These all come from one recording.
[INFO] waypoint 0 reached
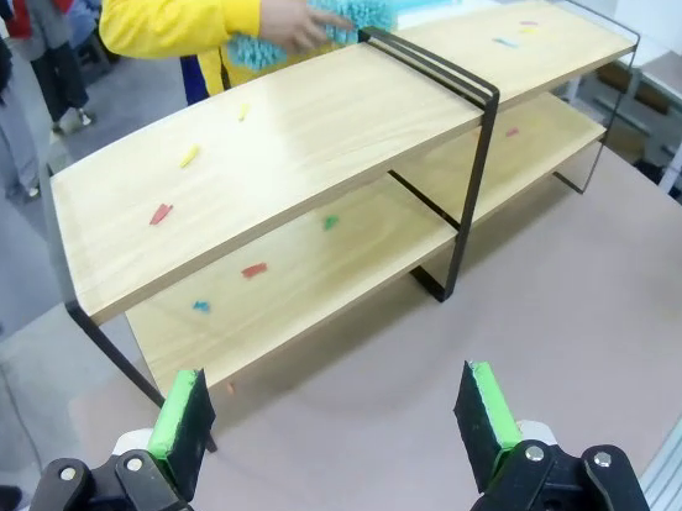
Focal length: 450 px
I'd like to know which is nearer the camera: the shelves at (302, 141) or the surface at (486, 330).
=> The shelves at (302, 141).
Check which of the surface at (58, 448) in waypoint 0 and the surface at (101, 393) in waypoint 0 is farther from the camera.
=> The surface at (58, 448) in waypoint 0.
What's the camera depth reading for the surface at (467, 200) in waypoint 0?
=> 50.6cm.
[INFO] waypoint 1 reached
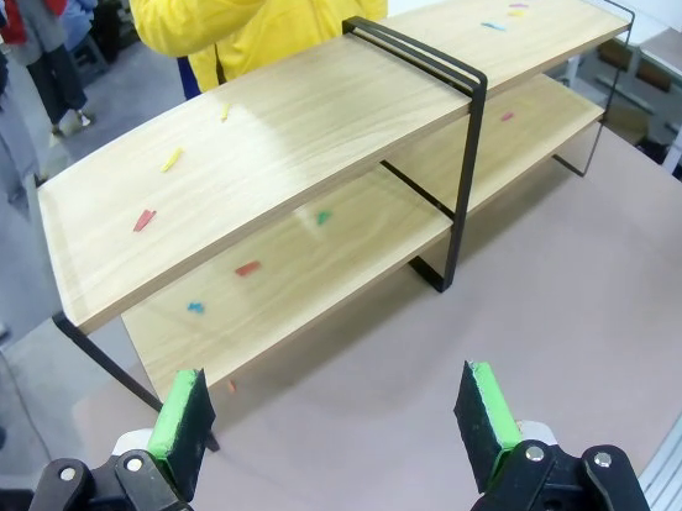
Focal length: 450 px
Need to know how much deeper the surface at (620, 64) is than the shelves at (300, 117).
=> 195.9cm.
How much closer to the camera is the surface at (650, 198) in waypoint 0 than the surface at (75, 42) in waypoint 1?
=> 148.5cm.
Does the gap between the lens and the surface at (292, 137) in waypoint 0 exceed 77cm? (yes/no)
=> No.
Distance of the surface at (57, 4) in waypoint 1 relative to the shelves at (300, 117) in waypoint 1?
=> 237.3cm.
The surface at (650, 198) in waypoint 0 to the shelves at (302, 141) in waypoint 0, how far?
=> 82.0cm.
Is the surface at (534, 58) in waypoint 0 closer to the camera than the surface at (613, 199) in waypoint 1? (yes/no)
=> Yes.
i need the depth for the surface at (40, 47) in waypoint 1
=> 189.6cm.
